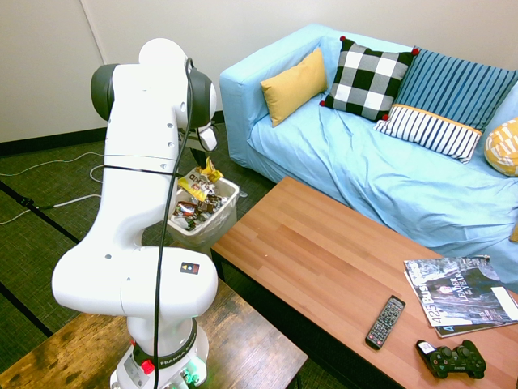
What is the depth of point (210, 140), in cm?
106.6
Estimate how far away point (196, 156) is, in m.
1.170
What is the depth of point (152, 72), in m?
0.546
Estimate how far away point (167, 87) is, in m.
0.544
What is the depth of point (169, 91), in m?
0.544
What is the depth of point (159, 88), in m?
0.541
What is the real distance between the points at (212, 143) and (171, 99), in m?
0.526
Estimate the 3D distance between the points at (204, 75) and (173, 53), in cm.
10.1
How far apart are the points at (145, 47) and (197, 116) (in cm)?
18.5
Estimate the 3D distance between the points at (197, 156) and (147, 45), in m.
0.577
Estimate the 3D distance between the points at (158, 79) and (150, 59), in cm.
9.4
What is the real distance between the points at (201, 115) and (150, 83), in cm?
9.9
